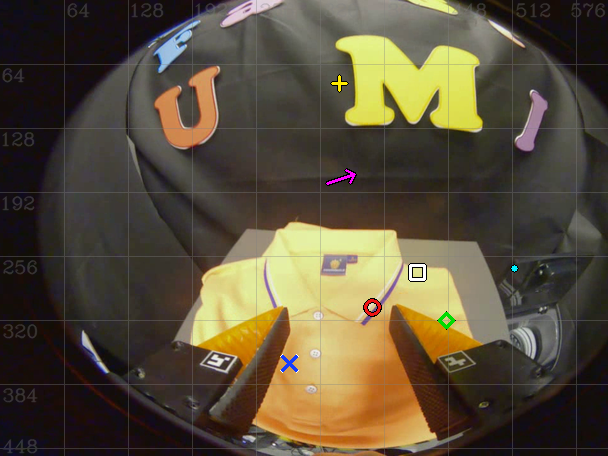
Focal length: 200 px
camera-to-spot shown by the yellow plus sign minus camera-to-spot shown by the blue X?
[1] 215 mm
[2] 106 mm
1
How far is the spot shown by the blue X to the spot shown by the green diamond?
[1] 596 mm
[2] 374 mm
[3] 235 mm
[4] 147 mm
4
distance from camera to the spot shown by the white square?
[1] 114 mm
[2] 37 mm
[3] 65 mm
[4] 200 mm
4
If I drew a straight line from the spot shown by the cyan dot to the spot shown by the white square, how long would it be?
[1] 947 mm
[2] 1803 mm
1
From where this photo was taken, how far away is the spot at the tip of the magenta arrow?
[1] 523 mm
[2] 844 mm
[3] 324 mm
1
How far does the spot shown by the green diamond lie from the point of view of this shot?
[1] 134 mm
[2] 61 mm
1
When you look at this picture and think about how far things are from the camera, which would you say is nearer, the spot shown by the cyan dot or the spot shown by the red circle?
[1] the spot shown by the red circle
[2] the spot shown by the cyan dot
1
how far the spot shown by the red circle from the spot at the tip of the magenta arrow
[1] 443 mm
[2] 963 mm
1
